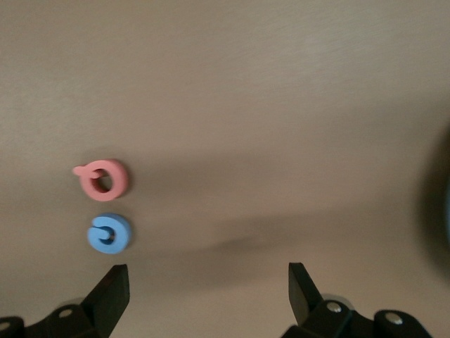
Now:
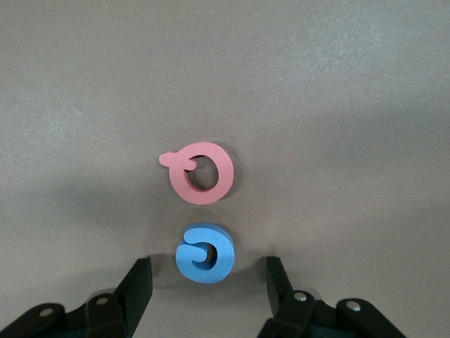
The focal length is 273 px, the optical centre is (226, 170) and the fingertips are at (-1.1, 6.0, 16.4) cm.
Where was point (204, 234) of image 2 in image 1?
[106, 221]
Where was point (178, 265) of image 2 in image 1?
[89, 241]
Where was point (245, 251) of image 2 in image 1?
[140, 232]
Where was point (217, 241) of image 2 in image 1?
[114, 226]
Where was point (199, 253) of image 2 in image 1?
[103, 233]
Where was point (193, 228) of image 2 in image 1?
[97, 217]
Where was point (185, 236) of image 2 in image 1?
[92, 222]
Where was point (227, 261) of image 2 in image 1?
[123, 239]
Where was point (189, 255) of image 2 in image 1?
[96, 234]
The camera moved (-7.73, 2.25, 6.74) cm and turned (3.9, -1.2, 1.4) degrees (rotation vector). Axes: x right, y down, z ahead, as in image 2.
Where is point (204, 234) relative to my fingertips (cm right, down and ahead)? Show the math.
Match in image 1: (106, 221)
Lens distortion: small
With the camera's turn undone = (106, 221) rotated by (-3.9, 1.2, -1.4) degrees = (112, 243)
Shift in x = 112 - 204 = -92 px
Pixels from centre = 112 - 226 = -114 px
Depth = (focal length * move right - pixels from centre * move ahead) / shift = (273 * (-7.73) - (-114) * 6.74) / (-92) = (-2110.29 - (-768.36)) / (-92) = -1341.93 / (-92) = 14.6 cm
Right of the camera = (x - centre x) * depth / focal length = (204 - 226) * 14.6 / 273 = -1.2 cm
Down from the camera = (y - centre y) * depth / focal length = (234 - 170) * 14.6 / 273 = 3.4 cm
Offset = (right, down, depth) - fingertips = (-1.2, 3.4, 14.6) - (-1.1, 6.0, 16.4) = (-0.1, -2.6, -1.8) cm
Between the fingers? no
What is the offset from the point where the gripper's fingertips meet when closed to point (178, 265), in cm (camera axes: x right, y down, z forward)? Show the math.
Match in image 1: (89, 241)
Lens distortion: small
With the camera's turn undone = (89, 241) rotated by (-3.9, 1.2, -1.4) degrees = (95, 264)
Shift in x = 95 - 178 = -83 px
Pixels from centre = 95 - 226 = -131 px
Depth = (focal length * move right - pixels from centre * move ahead) / shift = (273 * (-7.73) - (-131) * 6.74) / (-83) = (-2110.29 - (-882.94)) / (-83) = -1227.35 / (-83) = 14.8 cm
Right of the camera = (x - centre x) * depth / focal length = (178 - 226) * 14.8 / 273 = -2.6 cm
Down from the camera = (y - centre y) * depth / focal length = (265 - 170) * 14.8 / 273 = 5.2 cm
Offset = (right, down, depth) - fingertips = (-2.6, 5.2, 14.8) - (-1.1, 6.0, 16.4) = (-1.5, -0.8, -1.6) cm
Between the fingers? yes
